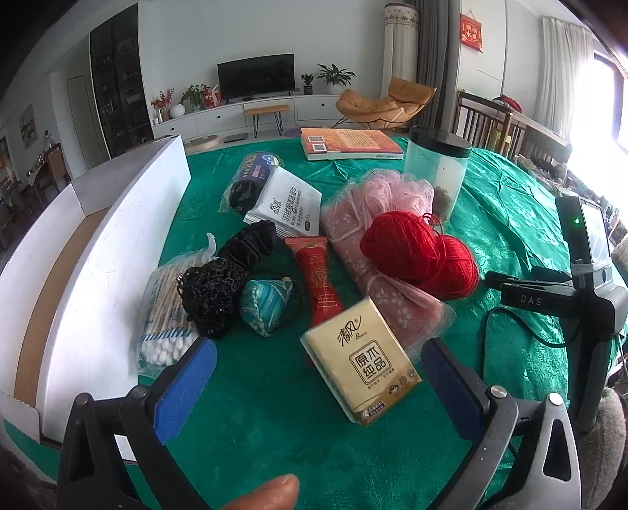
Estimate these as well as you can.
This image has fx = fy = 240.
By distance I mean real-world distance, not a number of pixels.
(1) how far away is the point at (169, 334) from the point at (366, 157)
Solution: approx. 0.453 metres
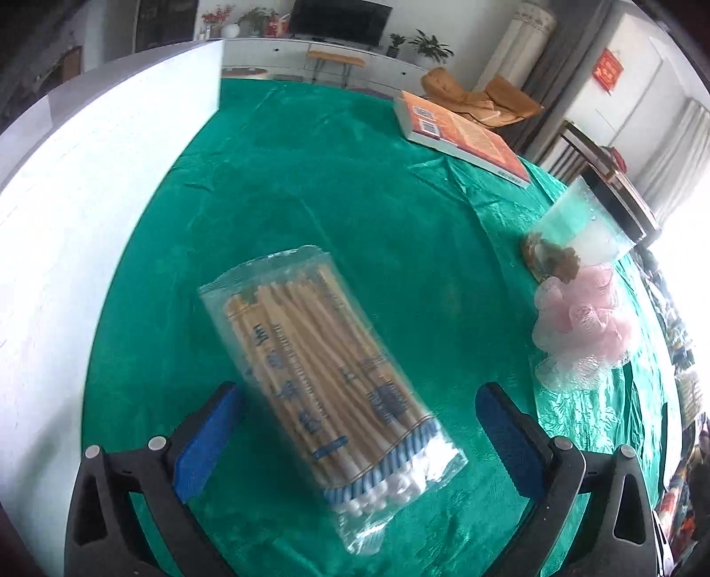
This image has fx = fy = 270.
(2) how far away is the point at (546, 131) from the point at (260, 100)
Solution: approx. 2.519 metres
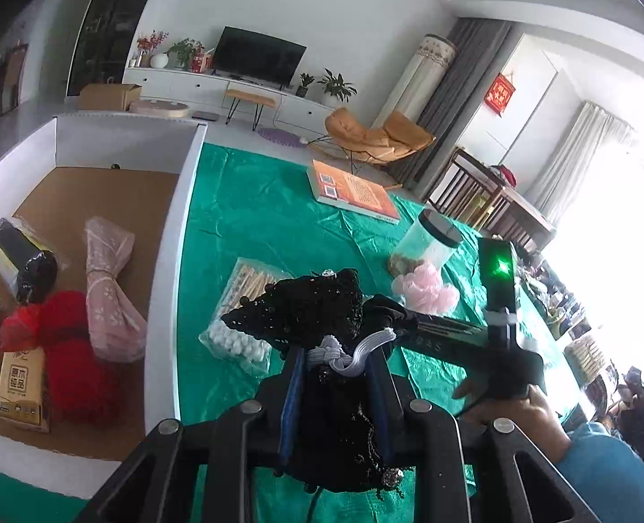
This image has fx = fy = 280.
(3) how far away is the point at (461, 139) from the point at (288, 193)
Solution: approx. 2.482 metres
